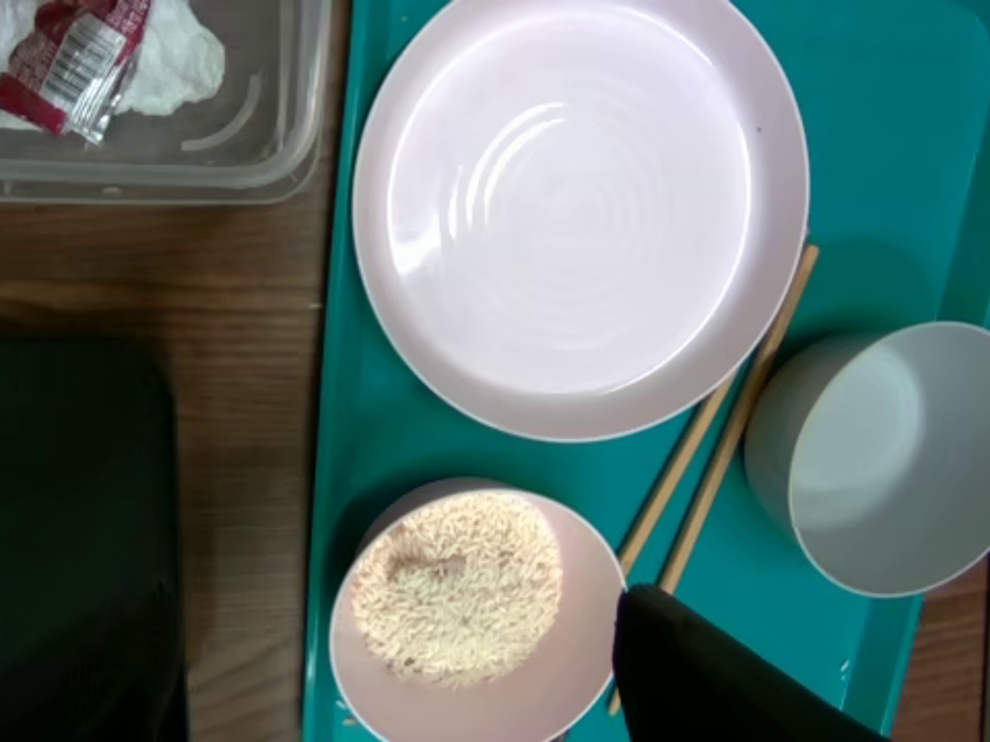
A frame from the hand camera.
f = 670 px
Is the glossy pale bowl at (514,710) found on the right side of the jaws from the camera's view?
Answer: yep
find the forward offset of the white plate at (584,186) from the fingertips along the gripper's axis
Give it in centimeters. A rough figure will do. Answer in a sentence.
Answer: To be level with the white plate, the gripper must still advance 21 centimeters.
Needed: the hand-frame displacement taking the fingertips to the teal tray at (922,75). Give it in centimeters. A rough figure will do. Answer in a sentence.
Answer: Measured from the fingertips in the gripper frame, the teal tray lies 23 centimeters right, 6 centimeters up and 25 centimeters forward.
In the direction the gripper is pointing, how far off is the glossy pale bowl at (514,710), in centimeters? A rough figure will do. Answer in a sentence.
Answer: The gripper's remaining advance to be level with the glossy pale bowl at (514,710) is 13 centimeters.
Up or down from the gripper's aim in the wrist cam: how far to the white plate, in centimeters? A rough figure will do. Answer in a sentence.
Answer: The up/down offset of the white plate from the tool axis, in the tool frame, is 2 centimeters up.
Sideways adjustment for the white plate, in centimeters? A rough figure will do. Answer in a sentence.
Answer: With respect to the gripper tips, the lateral displacement of the white plate is 8 centimeters right.
Using the camera on my hand, how far up or down is the glossy pale bowl at (514,710) from where I point, in centimeters? A rough figure will do. Answer in a sentence.
Answer: In the gripper's frame, the glossy pale bowl at (514,710) sits relative to its pointing line, up or down, at 19 centimeters down.
Please report the distance between the lens and the small white cup at (896,433). Give it in centimeters. A rough figure will do. Answer in a sentence.
Answer: From the viewpoint of this photo, the small white cup at (896,433) is 32 centimeters away.
